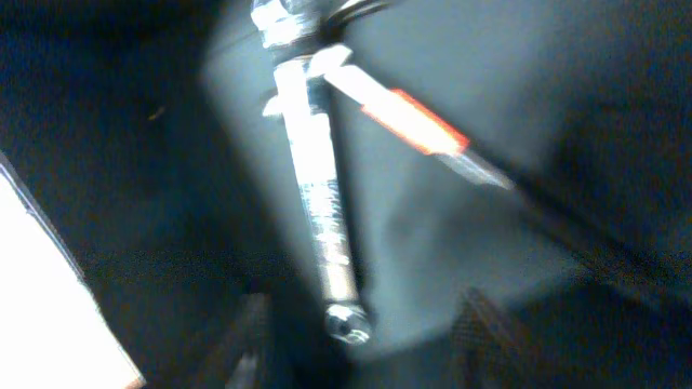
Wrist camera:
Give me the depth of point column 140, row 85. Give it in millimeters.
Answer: Point column 140, row 85 sits about 160mm away.
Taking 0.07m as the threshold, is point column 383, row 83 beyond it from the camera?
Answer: yep
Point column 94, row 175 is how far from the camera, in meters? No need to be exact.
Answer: 0.12m or so.
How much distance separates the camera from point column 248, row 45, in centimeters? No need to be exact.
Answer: Roughly 16cm from the viewpoint.
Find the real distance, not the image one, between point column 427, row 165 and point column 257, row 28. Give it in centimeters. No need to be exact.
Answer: About 10cm.
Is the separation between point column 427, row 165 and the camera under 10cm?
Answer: nope
